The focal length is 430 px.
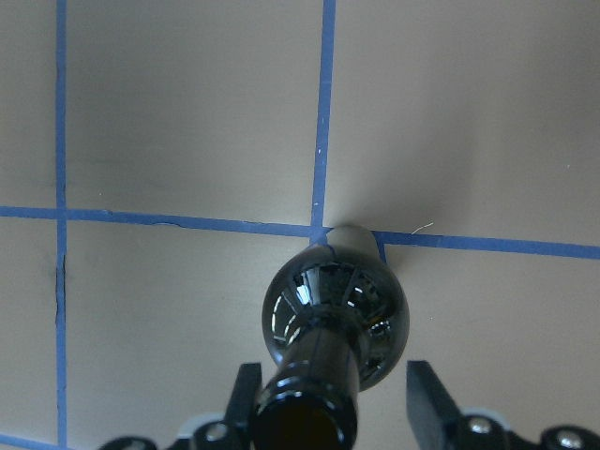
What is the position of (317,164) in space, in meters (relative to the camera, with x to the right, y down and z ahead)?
(0.010, -0.048, 0.357)

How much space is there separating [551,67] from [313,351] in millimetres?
296

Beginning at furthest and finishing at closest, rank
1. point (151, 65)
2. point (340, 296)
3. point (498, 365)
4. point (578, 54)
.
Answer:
point (151, 65) > point (498, 365) > point (578, 54) > point (340, 296)

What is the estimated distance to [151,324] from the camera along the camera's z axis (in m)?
0.399

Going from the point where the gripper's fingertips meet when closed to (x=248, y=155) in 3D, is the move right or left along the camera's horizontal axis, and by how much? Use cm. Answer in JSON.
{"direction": "left", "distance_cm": 5.9}

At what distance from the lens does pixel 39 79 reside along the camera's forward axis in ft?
1.300

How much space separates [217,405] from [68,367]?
0.154m

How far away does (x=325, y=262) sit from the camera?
0.202 m

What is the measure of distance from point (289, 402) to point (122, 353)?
1.120ft

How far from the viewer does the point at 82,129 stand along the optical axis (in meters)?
0.393

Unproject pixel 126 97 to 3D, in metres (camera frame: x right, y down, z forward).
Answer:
(-0.158, -0.111, 0.382)

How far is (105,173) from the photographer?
15.47 inches

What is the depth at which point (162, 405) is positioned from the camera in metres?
0.405

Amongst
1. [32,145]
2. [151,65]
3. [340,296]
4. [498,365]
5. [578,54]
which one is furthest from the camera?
[32,145]

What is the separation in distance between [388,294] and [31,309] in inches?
15.05

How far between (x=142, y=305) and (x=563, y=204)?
1.194ft

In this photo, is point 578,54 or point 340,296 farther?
point 578,54

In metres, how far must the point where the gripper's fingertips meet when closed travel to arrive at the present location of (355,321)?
0.031

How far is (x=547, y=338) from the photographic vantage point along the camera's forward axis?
0.337m

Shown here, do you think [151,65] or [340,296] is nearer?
[340,296]

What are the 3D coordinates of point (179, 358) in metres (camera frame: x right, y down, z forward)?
(-0.115, 0.125, 0.397)

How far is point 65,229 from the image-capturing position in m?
0.406

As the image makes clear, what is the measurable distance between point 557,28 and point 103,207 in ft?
1.311

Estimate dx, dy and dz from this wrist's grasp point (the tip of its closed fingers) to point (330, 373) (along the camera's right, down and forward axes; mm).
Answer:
(-3, -15, -31)

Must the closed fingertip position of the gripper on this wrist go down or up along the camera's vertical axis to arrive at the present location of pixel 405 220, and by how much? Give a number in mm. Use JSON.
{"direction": "up", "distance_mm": 61}

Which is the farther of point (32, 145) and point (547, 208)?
point (32, 145)

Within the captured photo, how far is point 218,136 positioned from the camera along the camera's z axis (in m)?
0.370
